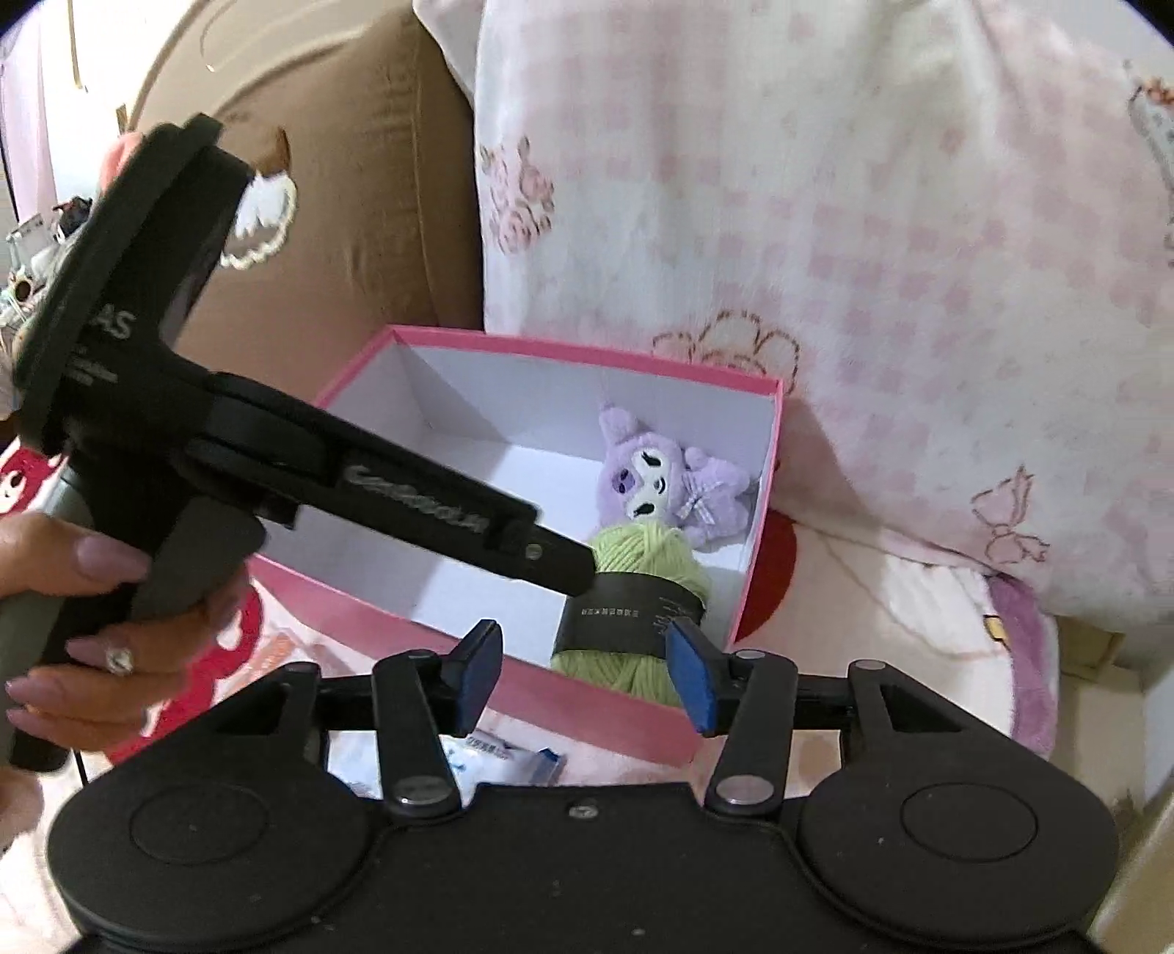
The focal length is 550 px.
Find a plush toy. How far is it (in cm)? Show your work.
Location: (654, 478)
Endpoints: (603, 465), (739, 496)
Size in pixels = √((739 − 603)² + (496 − 465)²) = 139 px
Real size ≈ 9.1 cm
Depth = focal length × real size / size in pixels = 550 × 9.1 / 139 = 36.0 cm
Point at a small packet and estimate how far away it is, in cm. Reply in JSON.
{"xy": [483, 756], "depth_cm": 25.8}
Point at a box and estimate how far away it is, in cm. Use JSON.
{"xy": [507, 412], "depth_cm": 40.4}
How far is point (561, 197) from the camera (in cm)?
30.9
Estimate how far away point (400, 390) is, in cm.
40.7
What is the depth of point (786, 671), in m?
0.09
